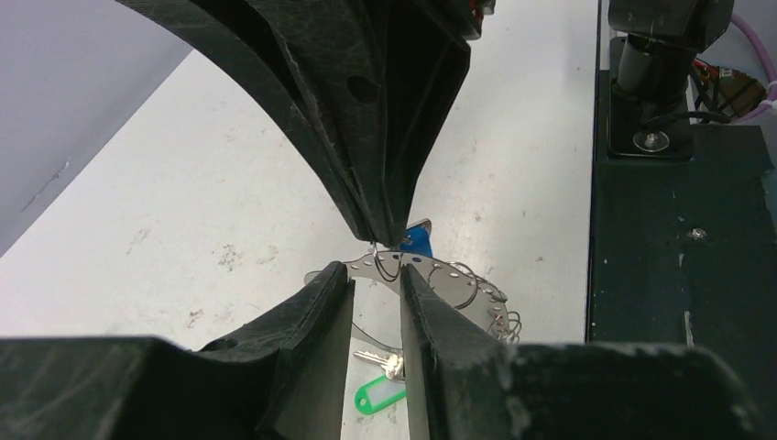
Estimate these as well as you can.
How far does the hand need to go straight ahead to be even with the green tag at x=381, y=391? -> The green tag at x=381, y=391: 13mm.
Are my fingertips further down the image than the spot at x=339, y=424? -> No.
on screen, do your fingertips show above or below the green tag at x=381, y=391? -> In the picture, the fingertips are above the green tag at x=381, y=391.
